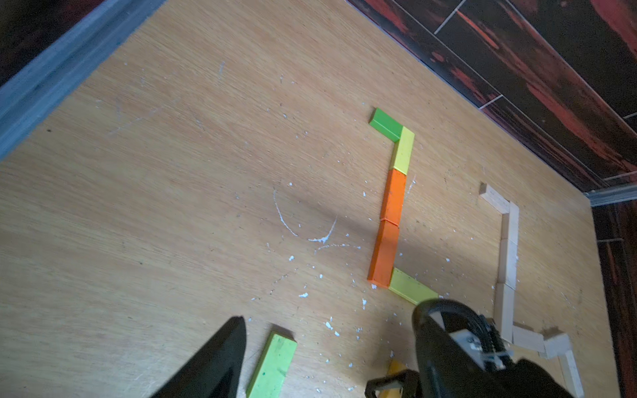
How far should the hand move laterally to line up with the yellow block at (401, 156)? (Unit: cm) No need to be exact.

right by 13

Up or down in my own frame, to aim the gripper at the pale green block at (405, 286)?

down

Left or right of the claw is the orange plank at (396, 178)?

right

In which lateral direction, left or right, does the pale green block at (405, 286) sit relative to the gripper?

right

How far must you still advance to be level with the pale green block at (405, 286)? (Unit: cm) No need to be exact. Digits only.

18

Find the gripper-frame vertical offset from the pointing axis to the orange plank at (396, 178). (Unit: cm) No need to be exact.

down by 5

